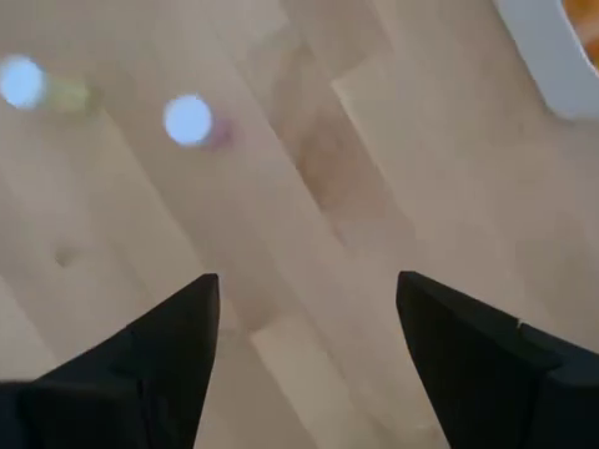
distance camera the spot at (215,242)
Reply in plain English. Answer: 28.5 cm, roughly.
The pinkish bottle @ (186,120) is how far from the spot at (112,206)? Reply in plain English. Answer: 10.9 cm
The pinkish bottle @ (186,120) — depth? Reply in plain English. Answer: Roughly 21.4 cm from the viewpoint.
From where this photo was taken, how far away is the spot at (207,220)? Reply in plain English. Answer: 28.3 cm, roughly.
